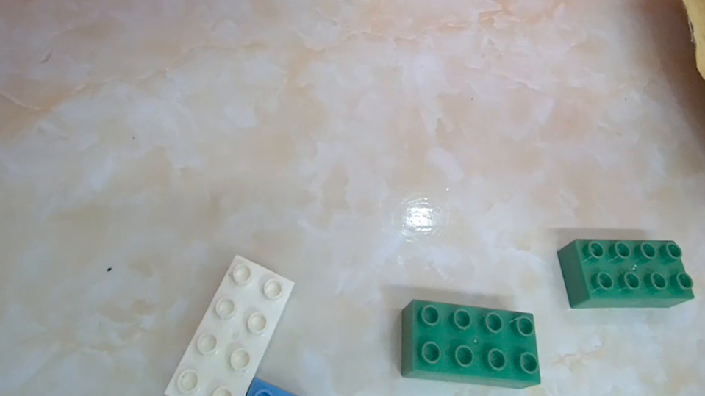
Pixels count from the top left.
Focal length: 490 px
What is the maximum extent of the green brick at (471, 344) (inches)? 2.6 inches
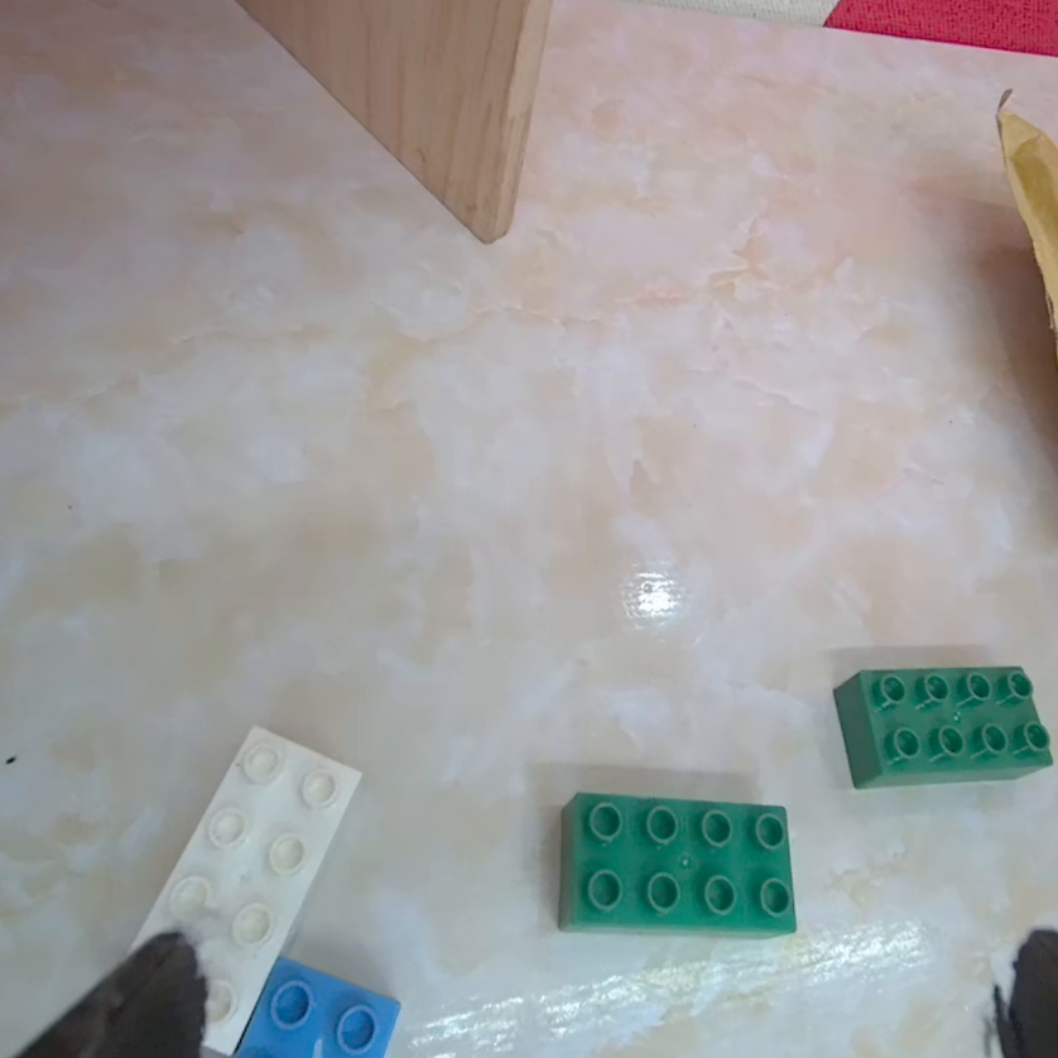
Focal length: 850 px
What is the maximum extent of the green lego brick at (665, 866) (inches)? 2.5 inches
